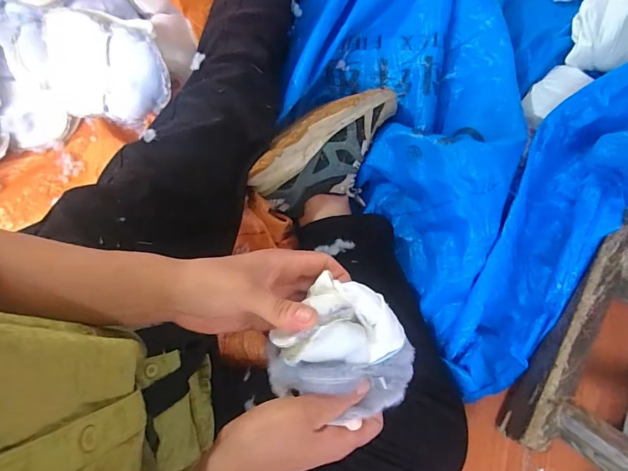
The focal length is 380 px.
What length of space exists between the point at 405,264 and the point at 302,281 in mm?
308

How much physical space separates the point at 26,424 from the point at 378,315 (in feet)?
0.72

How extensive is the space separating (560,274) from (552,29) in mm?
429

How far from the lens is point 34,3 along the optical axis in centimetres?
61.8

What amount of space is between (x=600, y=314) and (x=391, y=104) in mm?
411

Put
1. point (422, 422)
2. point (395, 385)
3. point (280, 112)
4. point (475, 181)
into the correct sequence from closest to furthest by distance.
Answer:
point (395, 385)
point (422, 422)
point (475, 181)
point (280, 112)

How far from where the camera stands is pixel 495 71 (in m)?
0.60

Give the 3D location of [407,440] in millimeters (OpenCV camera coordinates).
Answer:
(109, 237, 430)

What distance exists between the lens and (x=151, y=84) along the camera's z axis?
60.2cm

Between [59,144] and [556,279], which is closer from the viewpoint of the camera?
[556,279]

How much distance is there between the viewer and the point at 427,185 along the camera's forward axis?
0.55 meters

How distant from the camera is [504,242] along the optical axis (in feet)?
1.71

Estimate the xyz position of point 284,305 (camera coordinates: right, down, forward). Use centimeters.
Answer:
(-2.1, 5.0, 27.3)

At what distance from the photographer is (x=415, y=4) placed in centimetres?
64.6

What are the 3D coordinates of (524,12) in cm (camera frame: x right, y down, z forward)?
(39.2, -41.4, 70.8)

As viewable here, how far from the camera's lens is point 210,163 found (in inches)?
19.64

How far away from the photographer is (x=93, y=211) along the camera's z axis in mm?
458

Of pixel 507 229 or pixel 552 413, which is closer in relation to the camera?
pixel 552 413

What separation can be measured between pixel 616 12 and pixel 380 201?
44.2 centimetres

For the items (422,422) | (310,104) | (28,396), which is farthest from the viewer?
(310,104)

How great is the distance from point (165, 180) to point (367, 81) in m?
0.40

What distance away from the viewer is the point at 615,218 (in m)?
0.48

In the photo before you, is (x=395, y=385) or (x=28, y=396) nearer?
(x=28, y=396)
